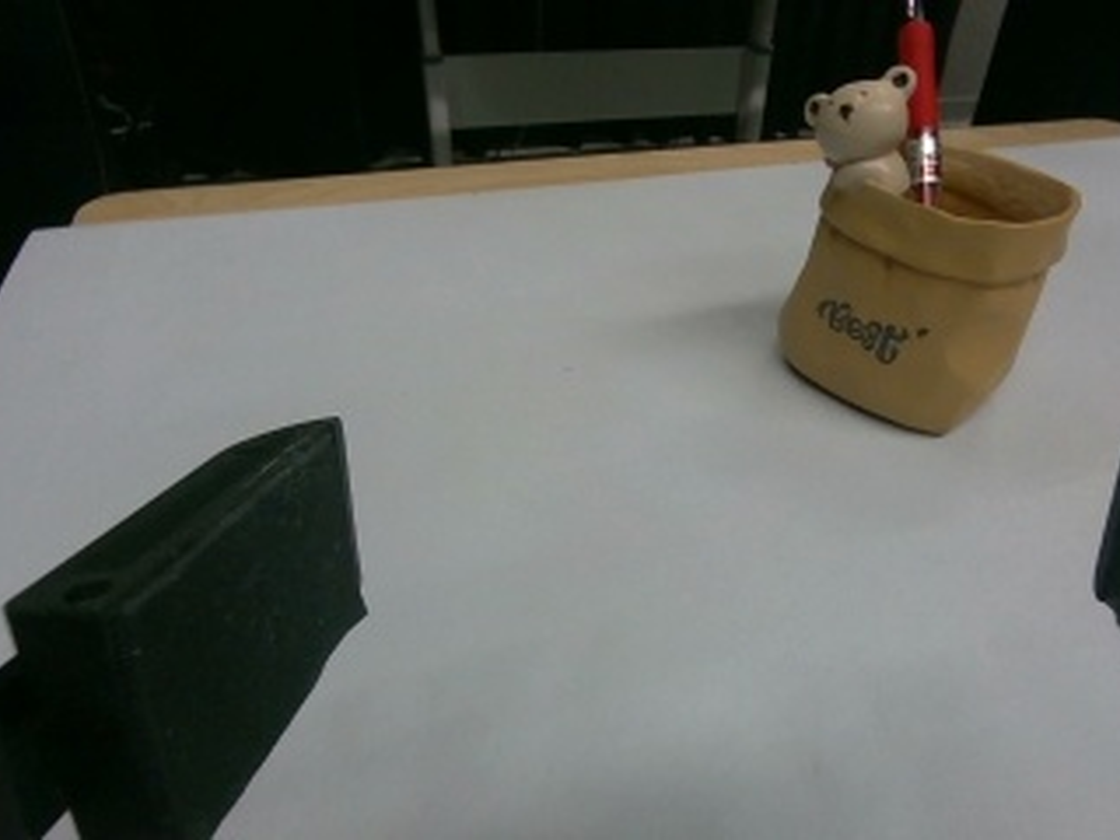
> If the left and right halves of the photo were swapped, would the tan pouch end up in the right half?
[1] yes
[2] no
2
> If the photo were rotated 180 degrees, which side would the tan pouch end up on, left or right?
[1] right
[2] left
2
